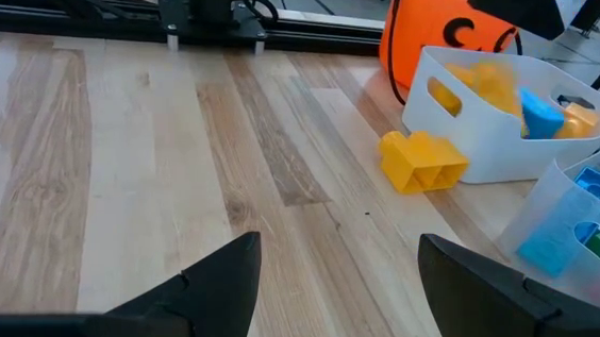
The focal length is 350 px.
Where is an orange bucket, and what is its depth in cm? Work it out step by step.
Pixel: (439, 21)
Endpoints: (394, 41), (510, 41)
Size in pixels = 510 - 394 = 116 px
True size ≈ 13.8 cm
Depth = focal length * true size / size in pixels = 350 * 13.8 / 116 = 41.6 cm
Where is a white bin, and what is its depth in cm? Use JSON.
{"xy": [507, 158], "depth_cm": 31.9}
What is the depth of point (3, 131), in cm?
25.9
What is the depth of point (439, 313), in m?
0.093
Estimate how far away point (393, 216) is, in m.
0.284
